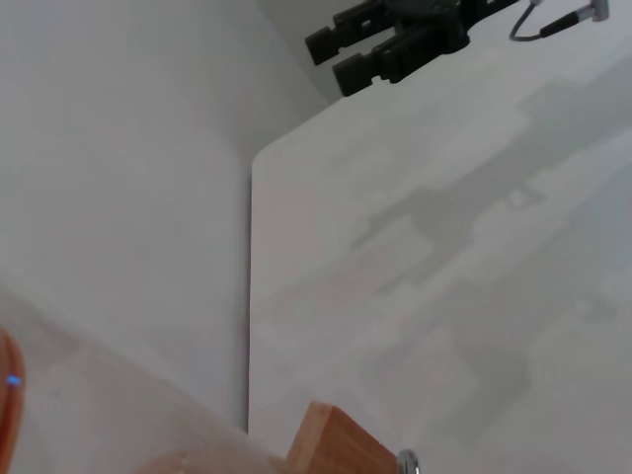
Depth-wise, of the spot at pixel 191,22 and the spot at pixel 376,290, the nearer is the spot at pixel 376,290.
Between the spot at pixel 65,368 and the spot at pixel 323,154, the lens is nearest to the spot at pixel 65,368.
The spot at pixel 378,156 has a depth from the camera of 56.0 cm.
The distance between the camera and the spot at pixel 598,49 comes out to 46.3 cm.
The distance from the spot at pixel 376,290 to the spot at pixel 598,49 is 25.0 cm.
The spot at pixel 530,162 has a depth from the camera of 43.5 cm.
